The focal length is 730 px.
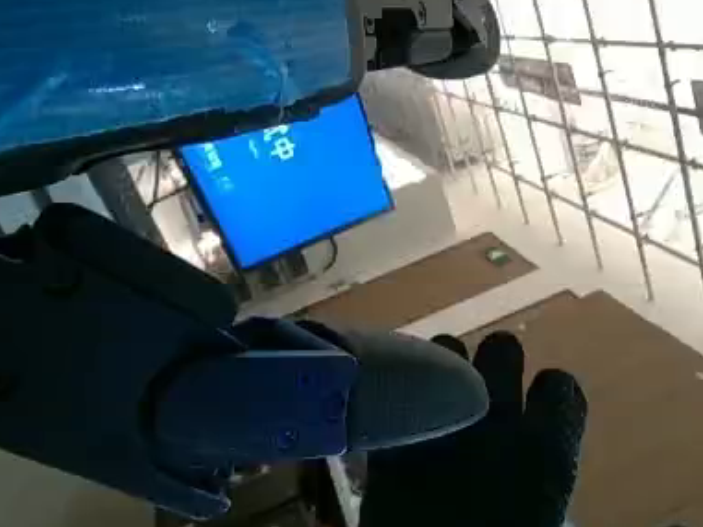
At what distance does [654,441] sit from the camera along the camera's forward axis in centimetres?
275.1

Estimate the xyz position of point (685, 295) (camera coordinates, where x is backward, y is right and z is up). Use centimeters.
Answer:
(-385.1, 179.4, -17.2)

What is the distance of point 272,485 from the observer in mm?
3344

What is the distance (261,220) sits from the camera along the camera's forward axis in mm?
1421

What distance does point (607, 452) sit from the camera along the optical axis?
9.200ft

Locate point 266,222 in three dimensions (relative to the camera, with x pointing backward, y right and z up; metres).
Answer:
(-1.428, -0.166, 0.083)

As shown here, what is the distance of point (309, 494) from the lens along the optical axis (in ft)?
10.993

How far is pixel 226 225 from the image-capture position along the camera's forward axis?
55.35 inches

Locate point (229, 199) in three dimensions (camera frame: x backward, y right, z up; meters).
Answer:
(-1.378, -0.231, 0.122)

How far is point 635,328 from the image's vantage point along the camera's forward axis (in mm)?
3474

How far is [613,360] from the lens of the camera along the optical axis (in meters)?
3.319

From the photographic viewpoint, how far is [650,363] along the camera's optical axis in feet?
10.432

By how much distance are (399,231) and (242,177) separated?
179.34 inches
